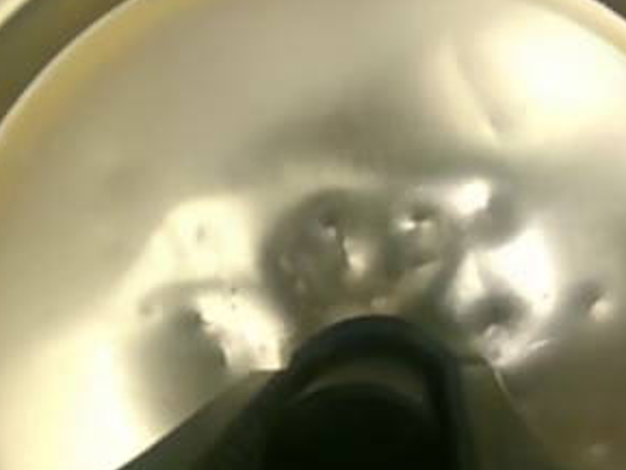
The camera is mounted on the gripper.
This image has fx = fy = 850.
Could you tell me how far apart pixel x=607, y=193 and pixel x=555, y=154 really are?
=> 1 centimeter
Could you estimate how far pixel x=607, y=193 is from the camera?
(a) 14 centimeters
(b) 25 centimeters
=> a
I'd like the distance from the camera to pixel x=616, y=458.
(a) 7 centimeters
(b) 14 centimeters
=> b
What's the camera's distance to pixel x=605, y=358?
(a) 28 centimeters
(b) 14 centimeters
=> b
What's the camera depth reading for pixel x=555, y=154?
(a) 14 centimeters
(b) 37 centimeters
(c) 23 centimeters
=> a
